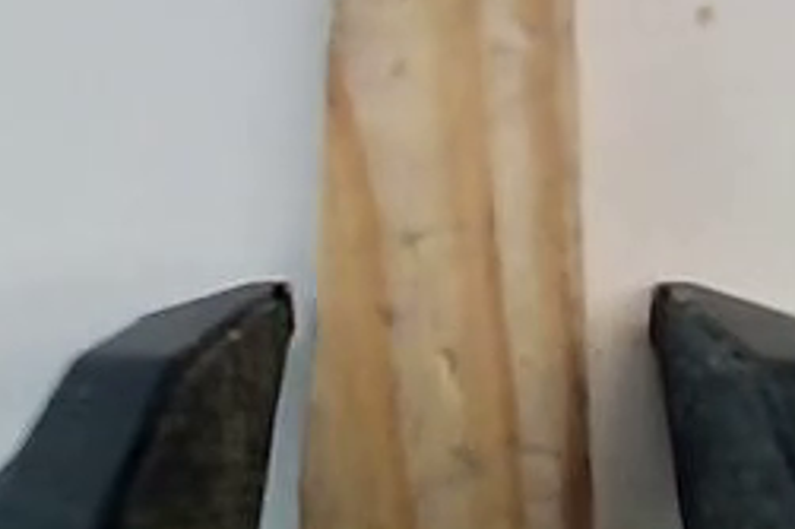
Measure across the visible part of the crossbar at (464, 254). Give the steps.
Real size ≈ 2.6 cm
Edges: (318, 254), (581, 254)
Size in pixels = 581 - 318 = 263 px
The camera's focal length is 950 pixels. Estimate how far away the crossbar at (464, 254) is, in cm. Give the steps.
Distance = focal length · real size / size in pixels = 950 · 2.6 / 263 = 9.4 cm
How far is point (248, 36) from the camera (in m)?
0.107
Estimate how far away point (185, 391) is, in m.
0.071
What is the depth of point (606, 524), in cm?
9.3
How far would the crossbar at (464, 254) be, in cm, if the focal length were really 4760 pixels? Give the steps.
Distance = focal length · real size / size in pixels = 4760 · 2.6 / 263 = 47.1 cm
